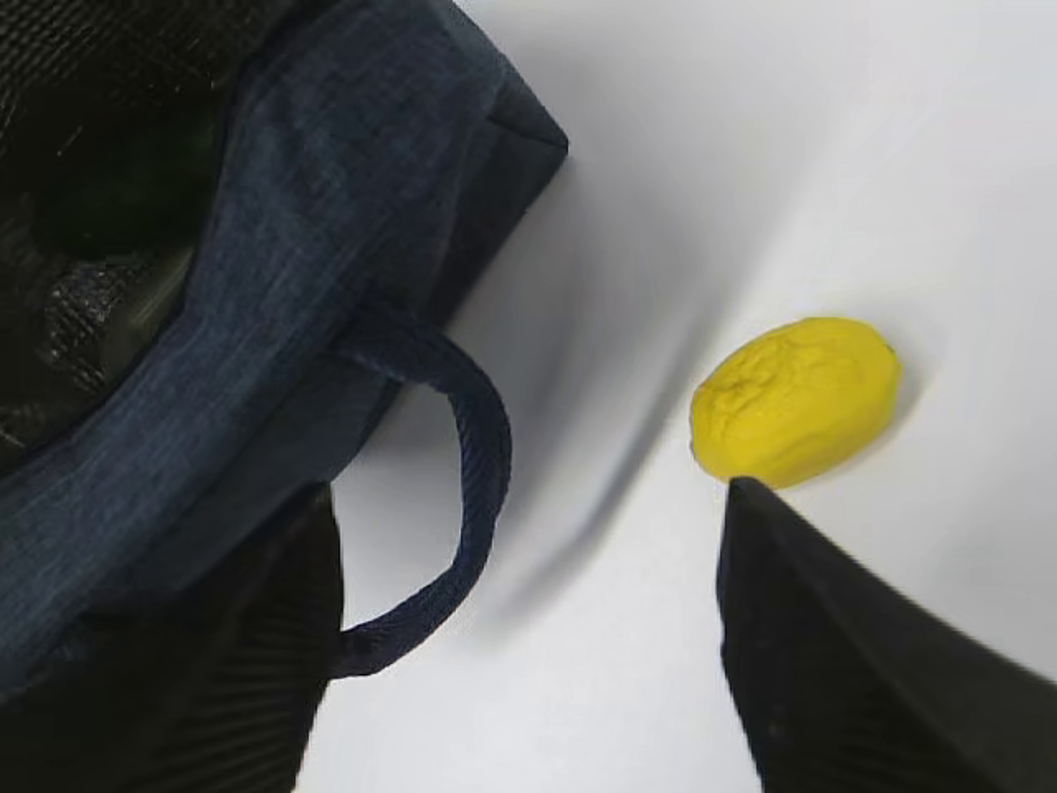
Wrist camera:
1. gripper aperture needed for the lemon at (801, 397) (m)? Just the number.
0.046
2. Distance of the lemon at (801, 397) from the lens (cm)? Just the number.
24.4
